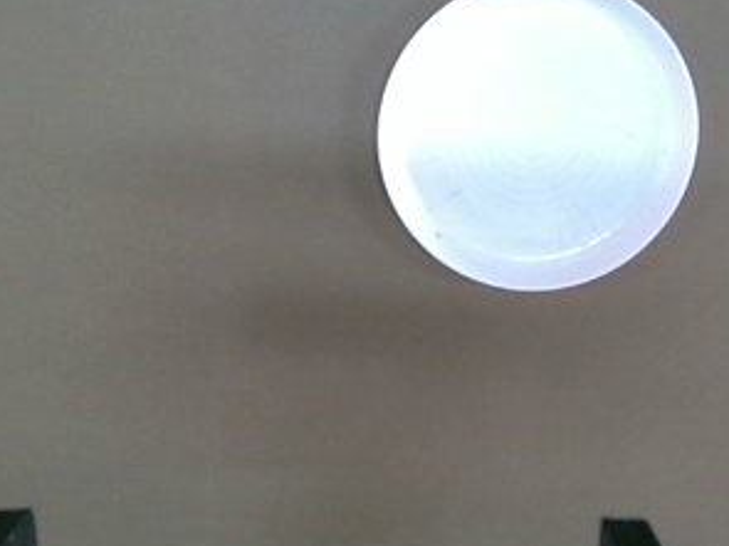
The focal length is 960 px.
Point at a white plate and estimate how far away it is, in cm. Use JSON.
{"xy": [539, 127], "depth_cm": 56.6}
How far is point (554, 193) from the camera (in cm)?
57.4
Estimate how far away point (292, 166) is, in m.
0.572
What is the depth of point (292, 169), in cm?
57.2
